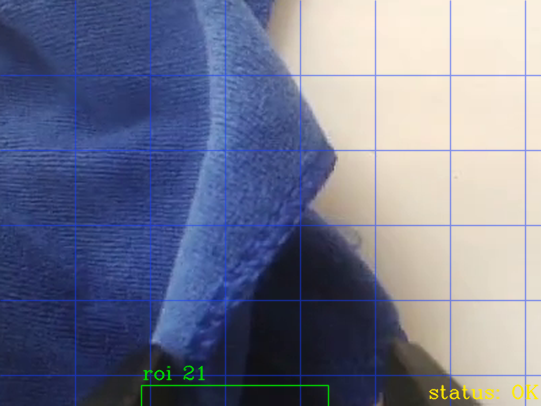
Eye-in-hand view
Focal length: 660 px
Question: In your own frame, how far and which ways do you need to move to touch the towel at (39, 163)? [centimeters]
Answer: 5.5 cm left / 2.8 cm up / 5.0 cm forward

